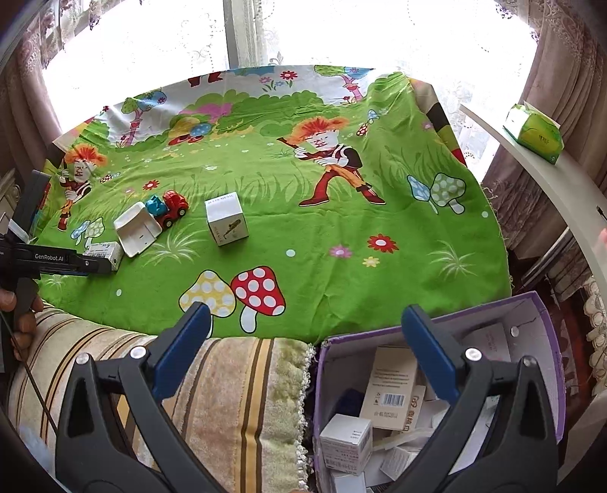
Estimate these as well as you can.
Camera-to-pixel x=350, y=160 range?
38 cm.

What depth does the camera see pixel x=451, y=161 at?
Depth: 28 cm.

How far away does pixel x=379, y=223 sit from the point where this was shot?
Depth: 29 cm.

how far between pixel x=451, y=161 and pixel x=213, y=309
I'd say 36 cm.

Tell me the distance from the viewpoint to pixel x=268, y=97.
Somewhere near 50 cm.

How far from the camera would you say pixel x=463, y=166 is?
27 cm.

